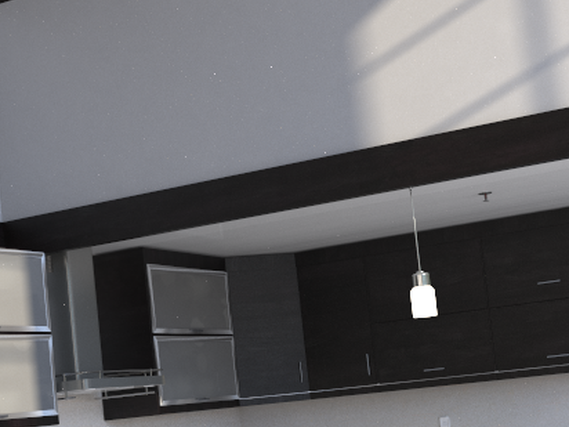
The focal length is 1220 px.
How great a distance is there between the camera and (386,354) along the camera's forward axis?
7239 mm

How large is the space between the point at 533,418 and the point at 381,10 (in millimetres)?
2968

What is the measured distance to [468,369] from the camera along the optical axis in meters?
7.01

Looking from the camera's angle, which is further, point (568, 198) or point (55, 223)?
point (568, 198)

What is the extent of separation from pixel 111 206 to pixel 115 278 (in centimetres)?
96

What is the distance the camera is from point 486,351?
22.9 feet

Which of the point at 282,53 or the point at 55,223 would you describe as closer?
the point at 282,53

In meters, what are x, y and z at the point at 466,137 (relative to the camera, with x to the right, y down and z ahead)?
(0.74, -0.30, 5.04)

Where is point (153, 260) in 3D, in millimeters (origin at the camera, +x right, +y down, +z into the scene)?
(-713, 257, 6668)

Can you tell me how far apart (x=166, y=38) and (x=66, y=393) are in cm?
172

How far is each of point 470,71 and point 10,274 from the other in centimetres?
221

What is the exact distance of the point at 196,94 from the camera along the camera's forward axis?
5648mm

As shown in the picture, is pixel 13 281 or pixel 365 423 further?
pixel 365 423

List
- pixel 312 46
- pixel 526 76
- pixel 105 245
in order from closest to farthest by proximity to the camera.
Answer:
1. pixel 526 76
2. pixel 312 46
3. pixel 105 245

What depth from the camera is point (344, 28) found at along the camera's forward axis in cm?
535

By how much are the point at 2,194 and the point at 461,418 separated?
10.1 ft

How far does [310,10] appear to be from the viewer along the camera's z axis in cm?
544

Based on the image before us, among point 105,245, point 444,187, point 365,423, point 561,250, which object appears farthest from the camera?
point 365,423

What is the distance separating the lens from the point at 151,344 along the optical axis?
650 cm

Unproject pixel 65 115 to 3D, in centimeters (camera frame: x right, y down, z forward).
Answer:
(-106, -47, 596)

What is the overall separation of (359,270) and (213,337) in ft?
3.22

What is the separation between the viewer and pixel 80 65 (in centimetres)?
595

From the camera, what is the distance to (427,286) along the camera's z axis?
515 cm
